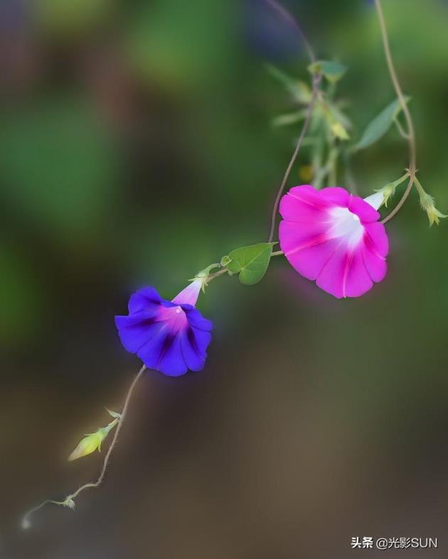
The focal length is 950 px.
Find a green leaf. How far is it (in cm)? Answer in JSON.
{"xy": [380, 124], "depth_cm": 47.0}
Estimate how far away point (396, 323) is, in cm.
61.2
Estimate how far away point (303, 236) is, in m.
0.383
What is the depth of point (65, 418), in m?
0.623
